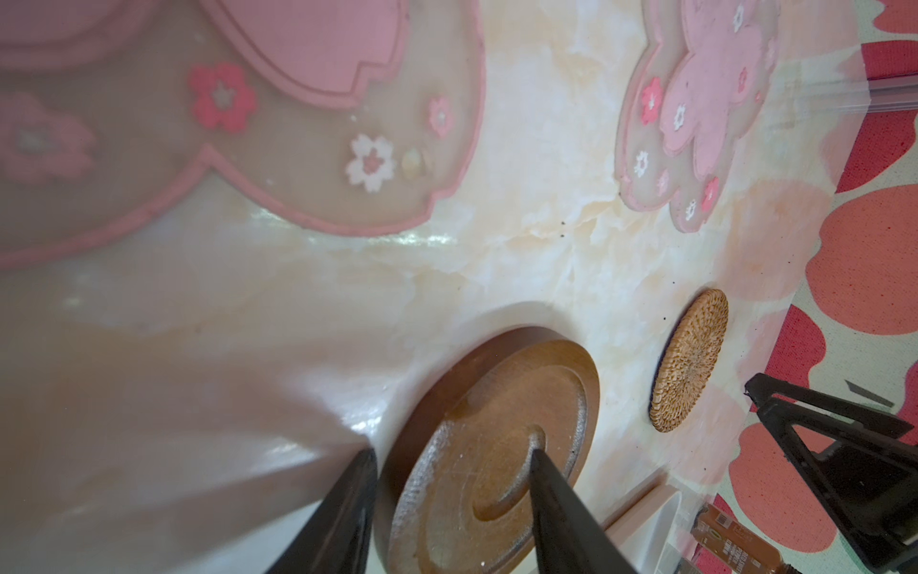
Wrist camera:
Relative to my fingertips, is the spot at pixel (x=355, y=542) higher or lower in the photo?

lower

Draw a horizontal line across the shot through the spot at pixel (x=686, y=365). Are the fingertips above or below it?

below

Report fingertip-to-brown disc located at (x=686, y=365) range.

0.220m

